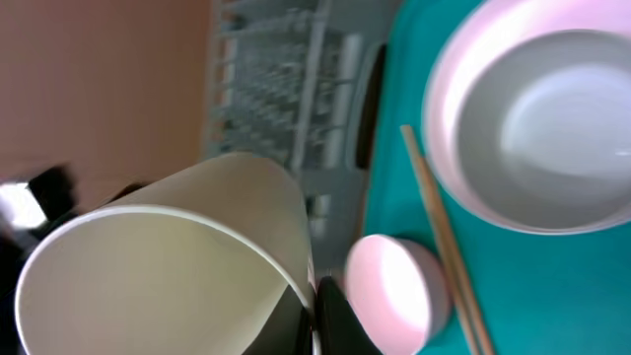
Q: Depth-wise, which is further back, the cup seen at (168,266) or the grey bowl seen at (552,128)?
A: the grey bowl
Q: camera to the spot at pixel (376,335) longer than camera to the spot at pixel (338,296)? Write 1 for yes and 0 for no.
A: 1
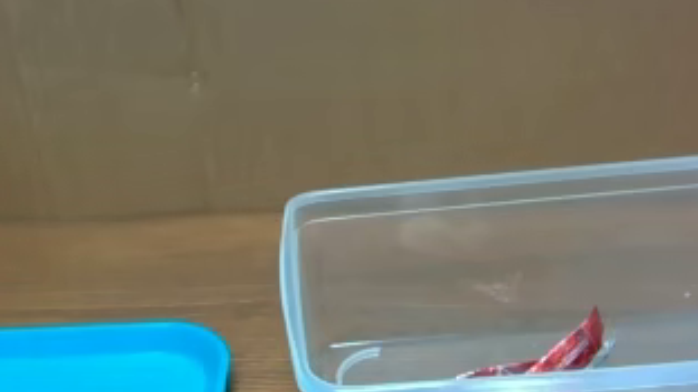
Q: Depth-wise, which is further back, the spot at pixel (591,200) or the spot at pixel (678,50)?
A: the spot at pixel (678,50)
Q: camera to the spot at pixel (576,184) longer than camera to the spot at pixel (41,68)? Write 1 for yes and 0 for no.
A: 0
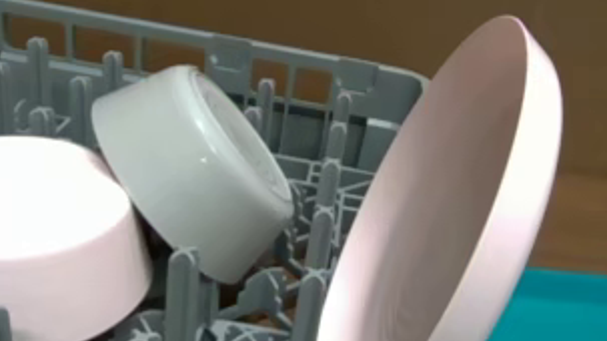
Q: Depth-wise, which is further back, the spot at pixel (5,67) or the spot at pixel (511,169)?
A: the spot at pixel (5,67)
